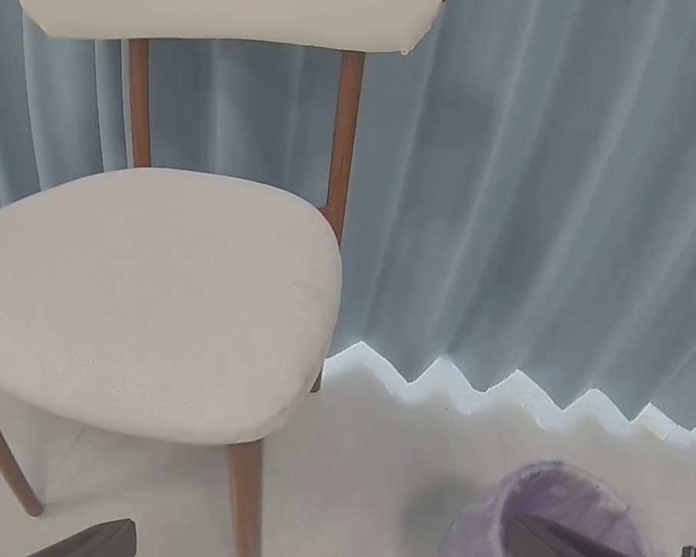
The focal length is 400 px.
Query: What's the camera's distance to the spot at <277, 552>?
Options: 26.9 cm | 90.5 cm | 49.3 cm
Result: 49.3 cm
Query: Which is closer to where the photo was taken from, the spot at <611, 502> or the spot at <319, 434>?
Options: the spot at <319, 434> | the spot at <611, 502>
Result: the spot at <611, 502>
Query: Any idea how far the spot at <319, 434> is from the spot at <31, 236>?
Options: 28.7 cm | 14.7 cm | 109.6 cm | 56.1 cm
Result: 56.1 cm
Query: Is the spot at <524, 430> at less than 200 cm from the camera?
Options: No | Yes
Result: Yes
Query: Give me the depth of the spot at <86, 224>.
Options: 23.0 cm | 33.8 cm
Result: 33.8 cm
